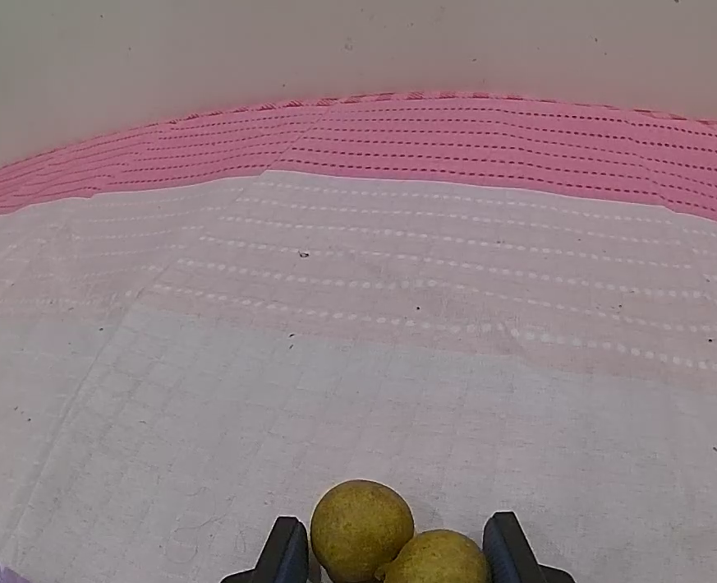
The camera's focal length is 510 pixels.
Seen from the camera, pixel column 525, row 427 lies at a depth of 5.5 in.
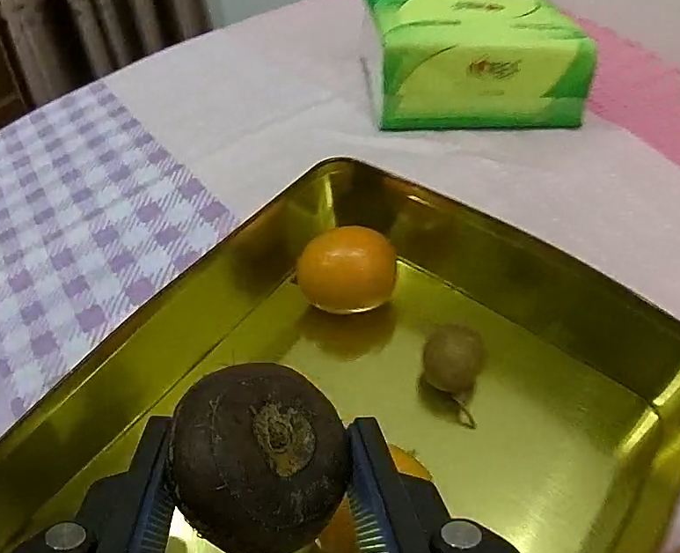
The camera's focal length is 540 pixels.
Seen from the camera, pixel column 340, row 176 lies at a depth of 8.8 in.
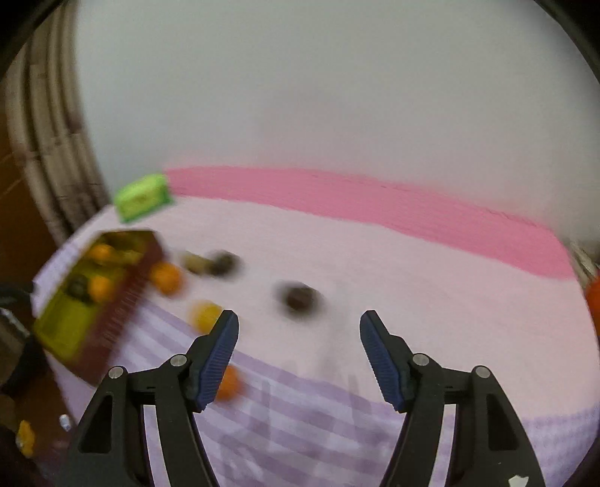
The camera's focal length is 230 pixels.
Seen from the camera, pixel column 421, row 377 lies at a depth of 2.5 in.
